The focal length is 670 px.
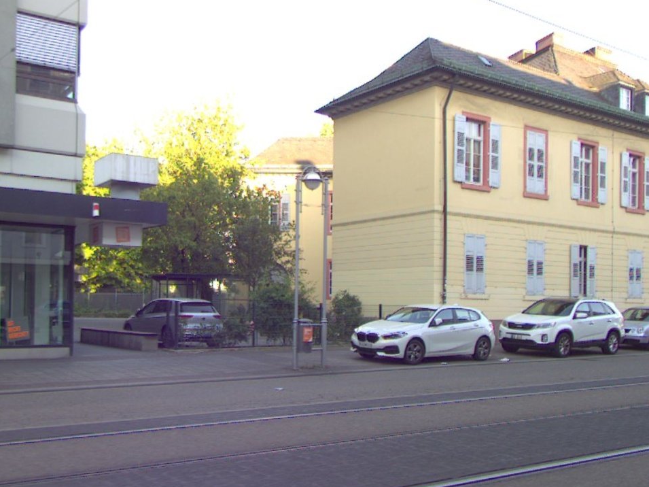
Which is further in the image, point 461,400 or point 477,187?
point 477,187

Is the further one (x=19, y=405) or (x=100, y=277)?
(x=100, y=277)

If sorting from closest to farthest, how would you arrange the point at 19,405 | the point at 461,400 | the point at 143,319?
1. the point at 19,405
2. the point at 461,400
3. the point at 143,319

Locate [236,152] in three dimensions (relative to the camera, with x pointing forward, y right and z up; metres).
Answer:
(38.88, -5.13, 5.05)

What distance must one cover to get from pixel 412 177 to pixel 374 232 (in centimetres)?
252

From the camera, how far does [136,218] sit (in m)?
15.7

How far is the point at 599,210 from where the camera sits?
30.7 m

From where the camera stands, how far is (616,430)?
25.2ft

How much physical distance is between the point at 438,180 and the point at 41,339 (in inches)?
566

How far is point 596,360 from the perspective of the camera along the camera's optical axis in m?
18.8

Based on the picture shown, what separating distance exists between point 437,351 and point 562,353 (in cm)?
394

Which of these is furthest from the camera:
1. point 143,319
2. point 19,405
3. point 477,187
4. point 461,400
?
point 477,187

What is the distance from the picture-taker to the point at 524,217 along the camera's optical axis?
2738 centimetres

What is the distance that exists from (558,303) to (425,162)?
6304 millimetres

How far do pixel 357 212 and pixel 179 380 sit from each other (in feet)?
51.2

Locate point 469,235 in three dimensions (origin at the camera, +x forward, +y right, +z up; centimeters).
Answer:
(2528, 507, 23)

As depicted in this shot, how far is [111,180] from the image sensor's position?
15.4 metres

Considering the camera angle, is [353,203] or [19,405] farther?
[353,203]

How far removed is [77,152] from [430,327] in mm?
9951

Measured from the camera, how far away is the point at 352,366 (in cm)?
1565

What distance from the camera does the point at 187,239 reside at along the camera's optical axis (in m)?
31.4

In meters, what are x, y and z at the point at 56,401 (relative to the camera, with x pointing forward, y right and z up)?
(9.04, -3.85, -2.17)

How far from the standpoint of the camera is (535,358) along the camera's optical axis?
19161 mm
